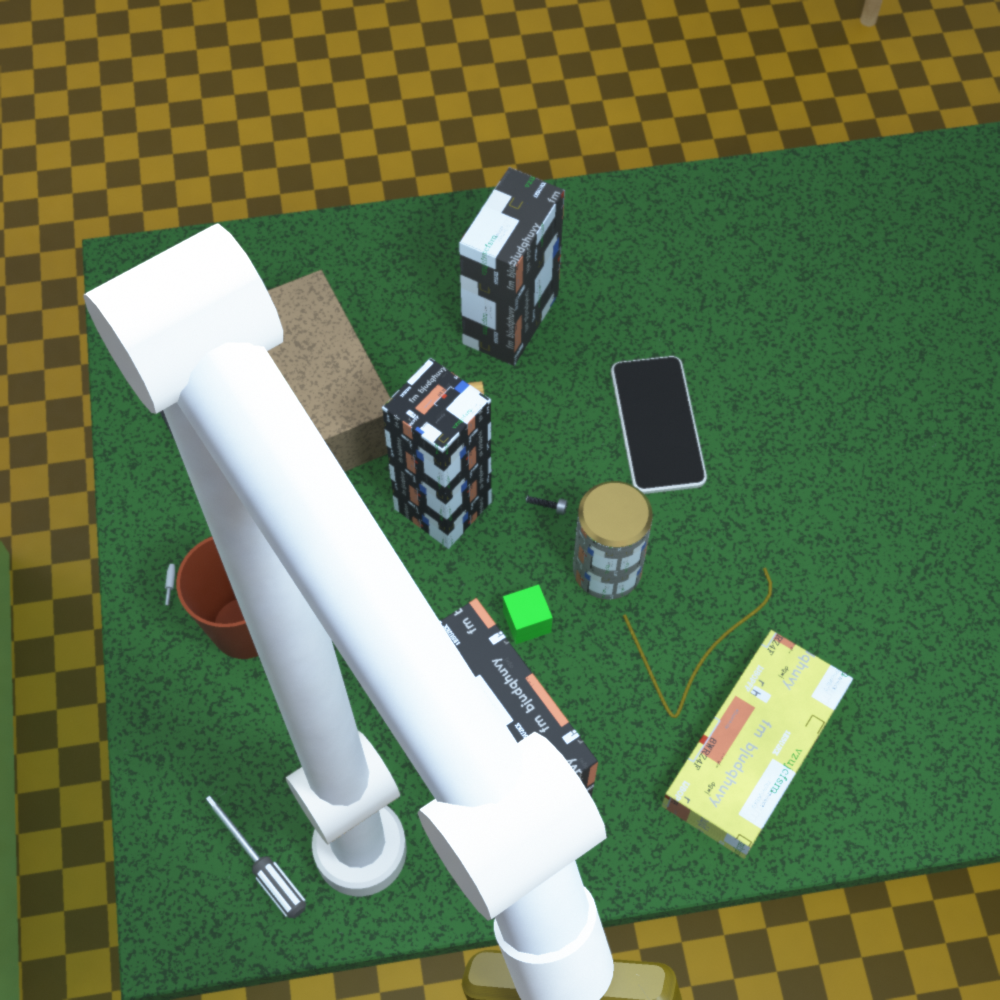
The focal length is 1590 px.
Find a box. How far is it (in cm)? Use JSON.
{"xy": [511, 265], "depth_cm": 147.0}
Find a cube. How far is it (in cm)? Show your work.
Pixel: (527, 614)
Endpoints: (519, 591), (535, 637)
Size in the image = sqrt((535 - 519)**2 + (637 - 591)**2) = 49 px
Physical size ~ 4.5 cm
Distance = focal length * physical size / size in the image = 1590 * 4.5 / 49 = 146.0 cm
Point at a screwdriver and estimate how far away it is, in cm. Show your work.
Pixel: (266, 870)
Endpoints: (207, 797), (299, 913)
Size in the image = sqrt((299 - 207)**2 + (913 - 797)**2) = 148 px
Physical size ~ 13.4 cm
Distance = focal length * physical size / size in the image = 1590 * 13.4 / 148 = 144.0 cm
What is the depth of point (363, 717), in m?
1.446
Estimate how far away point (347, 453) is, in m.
1.536
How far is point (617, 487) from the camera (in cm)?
141.9
